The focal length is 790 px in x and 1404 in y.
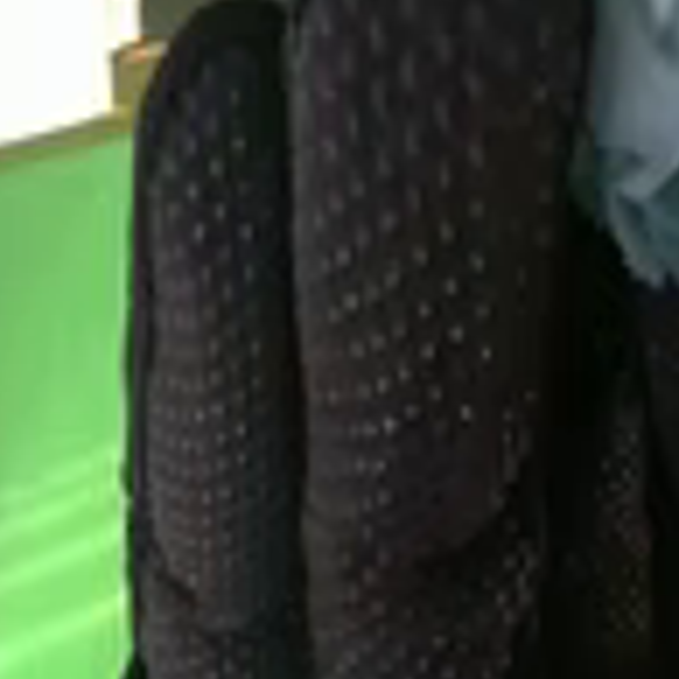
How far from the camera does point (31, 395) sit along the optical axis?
1.139 meters

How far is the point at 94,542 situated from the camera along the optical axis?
1154 mm

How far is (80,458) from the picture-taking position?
3.773 feet

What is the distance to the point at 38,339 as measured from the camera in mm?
1139

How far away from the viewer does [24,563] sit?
114.2cm
